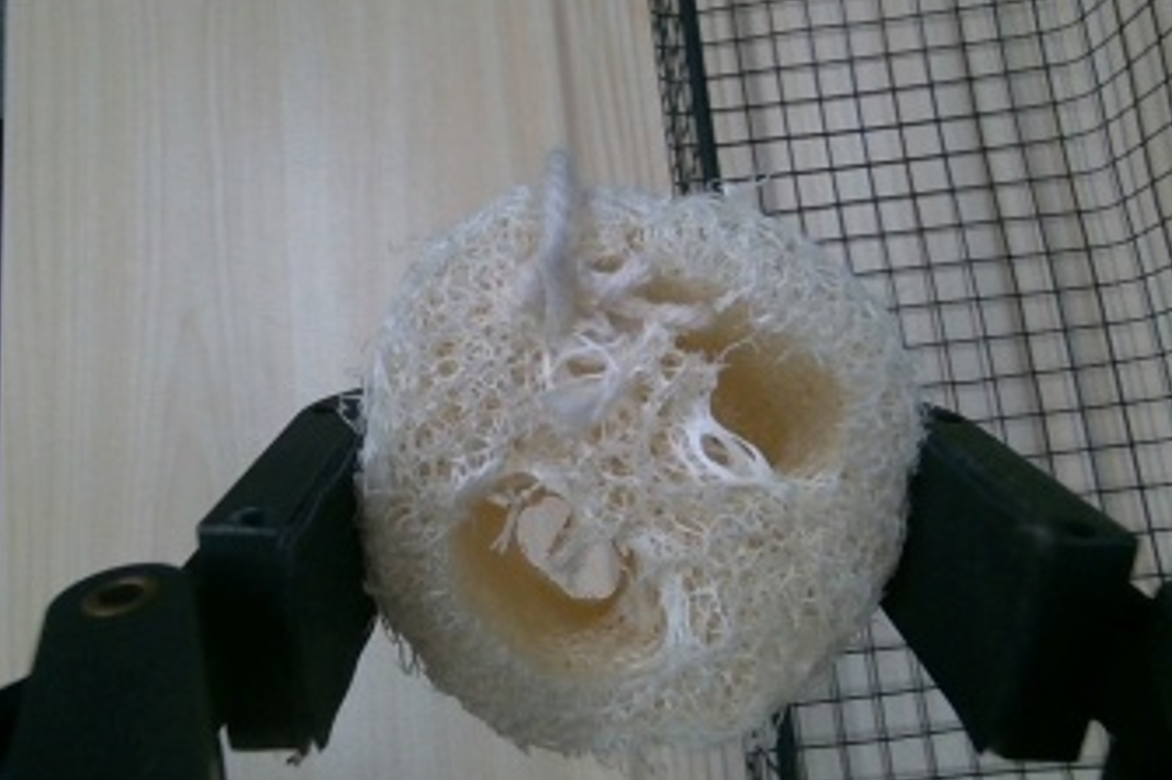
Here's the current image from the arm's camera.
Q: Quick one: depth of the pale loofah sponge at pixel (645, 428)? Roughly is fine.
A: About 7 centimetres.
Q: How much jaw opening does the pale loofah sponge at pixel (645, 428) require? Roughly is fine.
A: About 5 centimetres.
